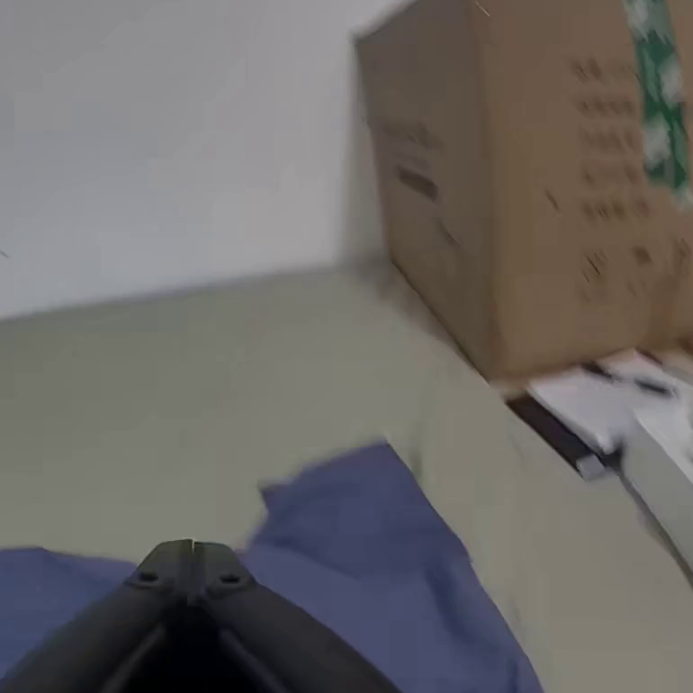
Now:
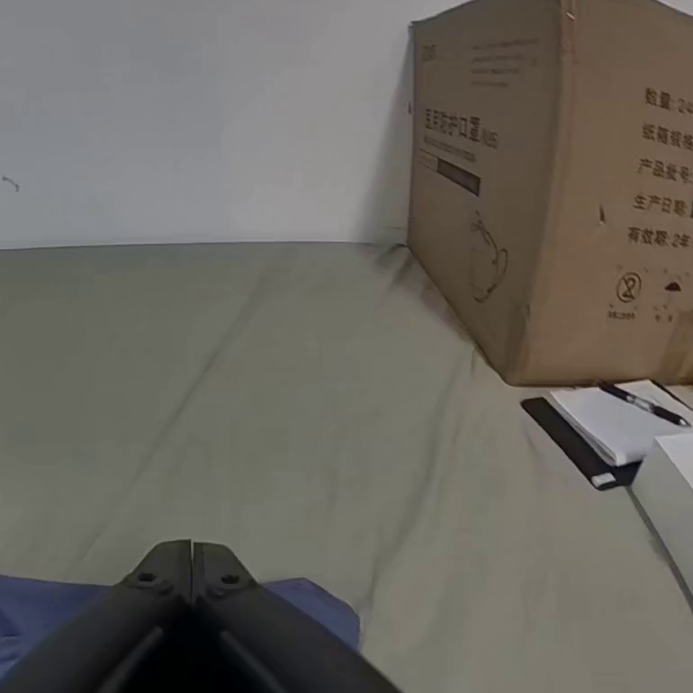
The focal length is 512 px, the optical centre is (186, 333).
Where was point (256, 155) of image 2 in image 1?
[229, 193]
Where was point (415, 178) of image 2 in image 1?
[383, 190]
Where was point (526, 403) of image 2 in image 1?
[508, 400]
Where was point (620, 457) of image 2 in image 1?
[605, 442]
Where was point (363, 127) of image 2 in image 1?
[326, 149]
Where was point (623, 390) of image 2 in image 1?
[607, 368]
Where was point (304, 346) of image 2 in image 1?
[288, 374]
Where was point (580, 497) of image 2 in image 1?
[569, 487]
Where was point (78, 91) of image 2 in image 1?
[51, 158]
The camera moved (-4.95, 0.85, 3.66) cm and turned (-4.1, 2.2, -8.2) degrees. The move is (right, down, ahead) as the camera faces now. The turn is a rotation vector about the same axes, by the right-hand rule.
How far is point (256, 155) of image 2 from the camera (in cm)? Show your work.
Same point in image 1: (229, 193)
Lens distortion: too large to triangulate
Depth by eye: about 106.2 cm
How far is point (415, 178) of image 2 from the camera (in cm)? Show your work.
Same point in image 1: (383, 190)
Lens distortion: too large to triangulate
Depth by eye: about 99.7 cm
